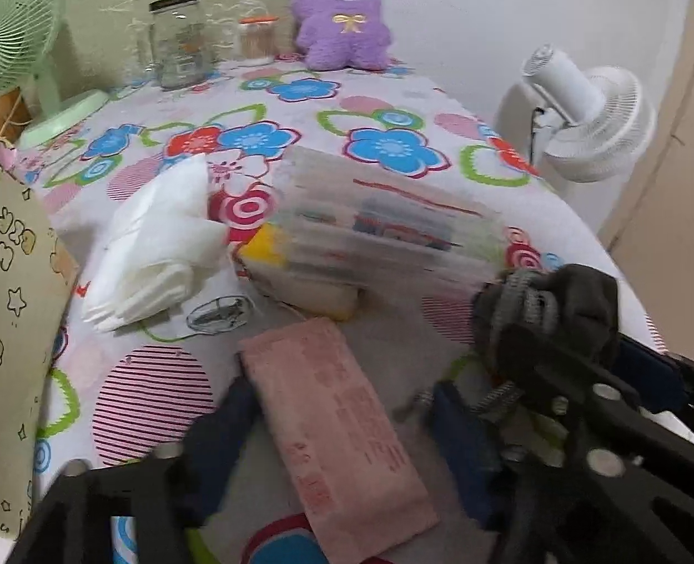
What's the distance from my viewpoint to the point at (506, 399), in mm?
Approximately 110mm

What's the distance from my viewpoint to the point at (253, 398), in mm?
Approximately 111mm

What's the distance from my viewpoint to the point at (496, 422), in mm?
Approximately 117mm

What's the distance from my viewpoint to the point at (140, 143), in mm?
Approximately 263mm

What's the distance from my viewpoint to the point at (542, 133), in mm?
Approximately 540mm

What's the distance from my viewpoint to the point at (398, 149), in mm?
Approximately 249mm

